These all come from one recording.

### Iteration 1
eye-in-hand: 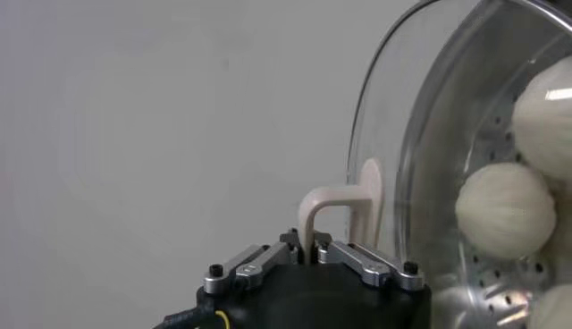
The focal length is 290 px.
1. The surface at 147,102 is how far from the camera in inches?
roughly 20 inches
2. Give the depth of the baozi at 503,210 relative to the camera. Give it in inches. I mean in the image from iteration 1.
roughly 9 inches

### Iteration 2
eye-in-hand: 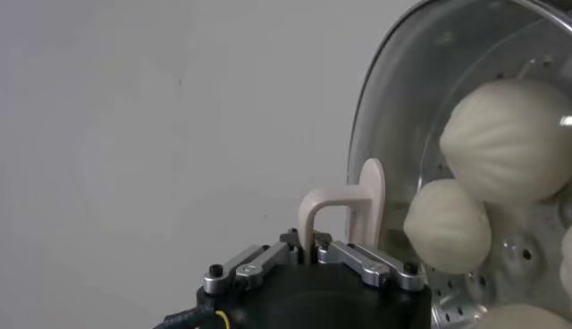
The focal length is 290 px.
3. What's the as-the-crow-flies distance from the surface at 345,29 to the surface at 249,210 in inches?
roughly 13 inches
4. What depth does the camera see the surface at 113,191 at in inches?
roughly 19 inches

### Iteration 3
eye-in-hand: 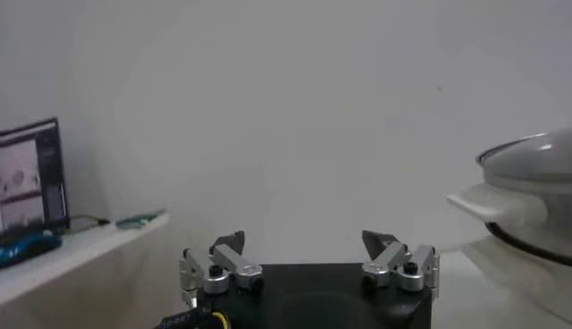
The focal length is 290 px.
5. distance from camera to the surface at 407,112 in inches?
roughly 23 inches
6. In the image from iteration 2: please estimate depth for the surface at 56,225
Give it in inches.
roughly 20 inches
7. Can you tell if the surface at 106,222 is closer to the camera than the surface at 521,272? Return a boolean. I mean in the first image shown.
false
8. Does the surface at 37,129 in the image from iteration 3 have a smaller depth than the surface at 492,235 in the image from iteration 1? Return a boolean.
false
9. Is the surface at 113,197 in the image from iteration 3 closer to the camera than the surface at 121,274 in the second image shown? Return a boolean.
false
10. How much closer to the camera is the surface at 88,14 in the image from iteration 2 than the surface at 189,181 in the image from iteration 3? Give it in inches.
9 inches
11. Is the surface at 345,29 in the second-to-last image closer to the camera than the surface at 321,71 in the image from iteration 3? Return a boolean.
true
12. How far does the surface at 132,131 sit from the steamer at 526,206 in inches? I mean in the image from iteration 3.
roughly 29 inches
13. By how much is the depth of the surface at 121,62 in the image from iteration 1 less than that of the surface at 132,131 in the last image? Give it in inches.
8 inches
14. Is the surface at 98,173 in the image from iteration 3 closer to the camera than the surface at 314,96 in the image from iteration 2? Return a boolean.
false
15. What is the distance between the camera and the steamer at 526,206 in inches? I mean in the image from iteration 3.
roughly 9 inches
